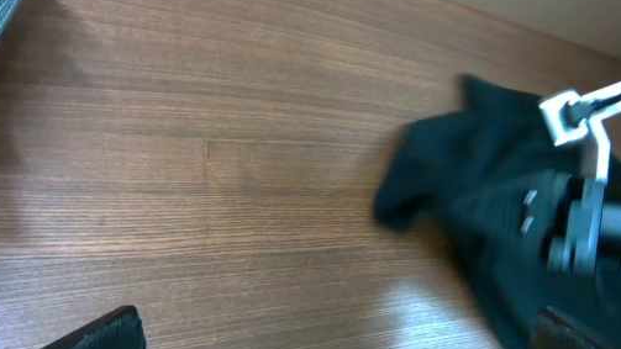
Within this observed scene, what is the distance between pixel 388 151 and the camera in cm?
44.3

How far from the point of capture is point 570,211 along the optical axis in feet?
0.860

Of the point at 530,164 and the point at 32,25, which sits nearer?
the point at 32,25

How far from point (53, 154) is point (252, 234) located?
0.158 metres

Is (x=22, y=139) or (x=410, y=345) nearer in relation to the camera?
(x=22, y=139)

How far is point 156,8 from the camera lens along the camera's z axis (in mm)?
392

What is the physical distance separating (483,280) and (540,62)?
1.452ft

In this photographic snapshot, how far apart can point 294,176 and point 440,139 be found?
199mm

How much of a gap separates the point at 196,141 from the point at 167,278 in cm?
11.8

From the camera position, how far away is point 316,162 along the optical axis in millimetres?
399

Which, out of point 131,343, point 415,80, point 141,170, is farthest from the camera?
point 415,80

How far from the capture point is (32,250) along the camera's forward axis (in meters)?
0.279

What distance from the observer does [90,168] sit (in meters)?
0.315

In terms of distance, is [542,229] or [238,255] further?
[238,255]

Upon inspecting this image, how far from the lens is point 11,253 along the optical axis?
27.4 centimetres

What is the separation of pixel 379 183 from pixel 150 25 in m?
0.267

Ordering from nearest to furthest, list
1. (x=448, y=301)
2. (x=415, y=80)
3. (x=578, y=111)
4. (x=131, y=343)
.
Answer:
1. (x=131, y=343)
2. (x=578, y=111)
3. (x=448, y=301)
4. (x=415, y=80)

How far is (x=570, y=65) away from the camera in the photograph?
71.0cm

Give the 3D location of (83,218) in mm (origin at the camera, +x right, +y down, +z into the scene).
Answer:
(-163, 32, 299)

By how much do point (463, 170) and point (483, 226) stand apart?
6.67 inches

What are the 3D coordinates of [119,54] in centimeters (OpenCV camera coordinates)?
(-16.4, -10.3, 35.9)

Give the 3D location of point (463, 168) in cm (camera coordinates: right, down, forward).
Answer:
(18.2, -0.7, 46.3)

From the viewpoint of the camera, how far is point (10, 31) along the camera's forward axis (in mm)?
330
